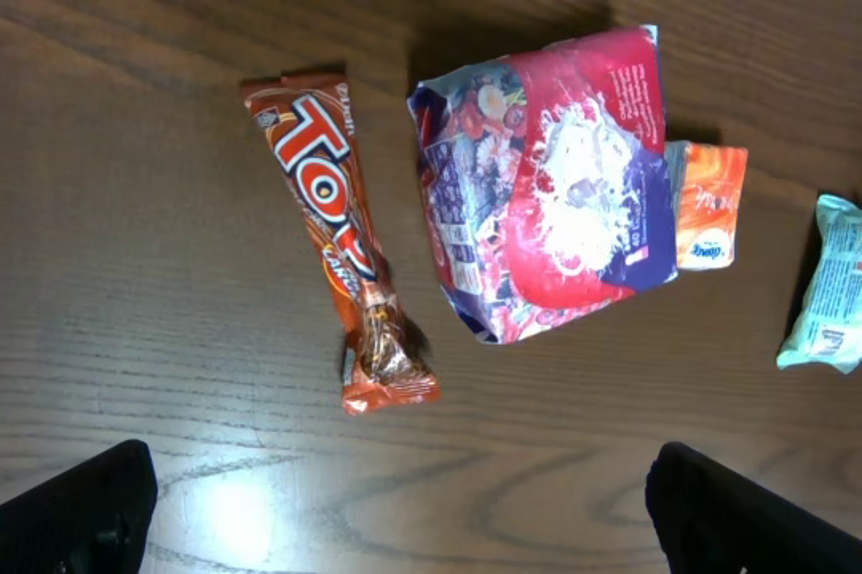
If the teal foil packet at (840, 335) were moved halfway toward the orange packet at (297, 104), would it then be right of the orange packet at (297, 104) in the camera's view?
Yes.
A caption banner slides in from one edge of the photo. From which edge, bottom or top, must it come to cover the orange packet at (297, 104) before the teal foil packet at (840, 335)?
Top.
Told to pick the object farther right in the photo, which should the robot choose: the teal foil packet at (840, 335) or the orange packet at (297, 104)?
The teal foil packet.
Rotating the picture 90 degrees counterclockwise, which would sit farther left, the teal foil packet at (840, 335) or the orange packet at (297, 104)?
The orange packet.
